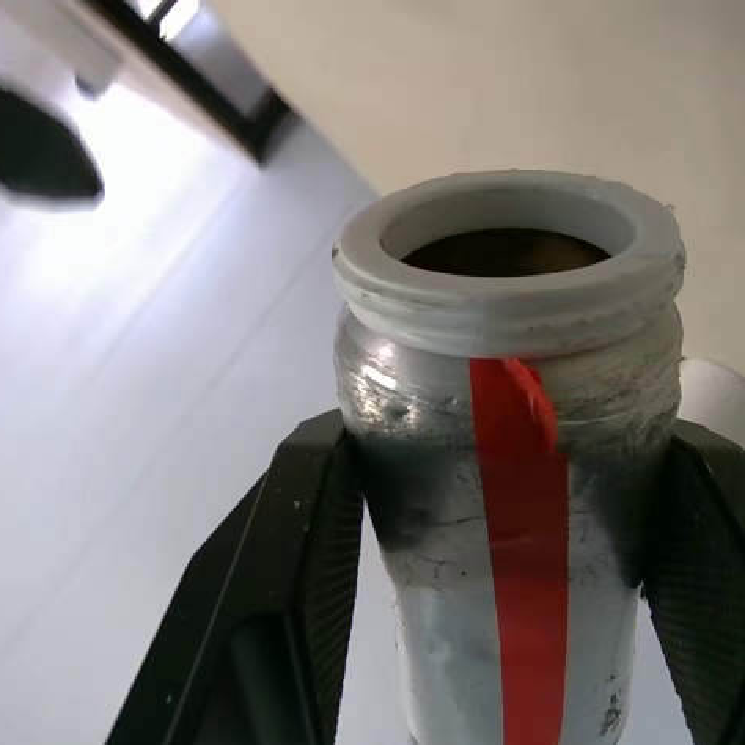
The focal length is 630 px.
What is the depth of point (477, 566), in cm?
7.8
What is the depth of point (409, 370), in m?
0.07
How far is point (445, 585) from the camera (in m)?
0.08
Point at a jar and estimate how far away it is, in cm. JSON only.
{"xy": [511, 533], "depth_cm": 7.4}
